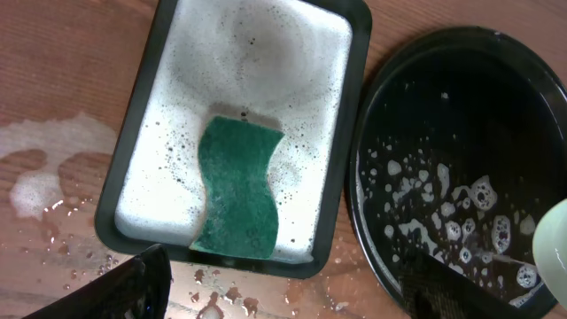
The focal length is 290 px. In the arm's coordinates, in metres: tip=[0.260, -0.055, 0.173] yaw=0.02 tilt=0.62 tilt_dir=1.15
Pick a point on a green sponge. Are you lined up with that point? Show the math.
Green sponge: at (236, 191)
Where the gripper would land, going straight down: (231, 217)
Error right in the image ≈ 0.004 m
Error up in the image ≈ 0.021 m
Image right, in the arm's axes = (cos(yaw), sin(yaw)) = (cos(0.02), sin(0.02)) = (1.000, 0.020)
Image up, in the arm's axes = (-sin(yaw), cos(yaw)) = (-0.020, 1.000)
Move = error right × image right + error up × image up = 0.004 × (1.000, 0.020) + 0.021 × (-0.020, 1.000) = (0.004, 0.021) m
Goal = tip + move = (0.260, -0.055) + (0.004, 0.021) = (0.264, -0.034) m
Length of the move = √(0.004² + 0.021²) = 0.021 m
Lined up (within 0.02 m)? 0.021 ≥ 0.02, so no
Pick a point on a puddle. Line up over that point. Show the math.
Puddle: at (44, 173)
Where the gripper would land, going straight down: (231, 217)
Error right in the image ≈ -0.147 m
Error up in the image ≈ 0.034 m
Image right, in the arm's axes = (cos(yaw), sin(yaw)) = (cos(0.02), sin(0.02)) = (1.000, 0.020)
Image up, in the arm's axes = (-sin(yaw), cos(yaw)) = (-0.020, 1.000)
Move = error right × image right + error up × image up = -0.147 × (1.000, 0.020) + 0.034 × (-0.020, 1.000) = (-0.148, 0.031) m
Goal = tip + move = (0.260, -0.055) + (-0.148, 0.031) = (0.112, -0.024) m
Length of the move = √((-0.148)² + 0.031²) = 0.151 m
Lined up to begin with (within 0.02 m)? 0.151 ≥ 0.02, so no
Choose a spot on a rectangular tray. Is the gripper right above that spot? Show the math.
Rectangular tray: at (349, 105)
Where the gripper would land, going straight down: (231, 217)
Error right in the image ≈ 0.117 m
Error up in the image ≈ 0.109 m
Image right, in the arm's axes = (cos(yaw), sin(yaw)) = (cos(0.02), sin(0.02)) = (1.000, 0.020)
Image up, in the arm's axes = (-sin(yaw), cos(yaw)) = (-0.020, 1.000)
Move = error right × image right + error up × image up = 0.117 × (1.000, 0.020) + 0.109 × (-0.020, 1.000) = (0.115, 0.111) m
Goal = tip + move = (0.260, -0.055) + (0.115, 0.111) = (0.375, 0.056) m
Length of the move = √(0.115² + 0.111²) = 0.160 m
Lined up (within 0.02 m)? 0.160 ≥ 0.02, so no
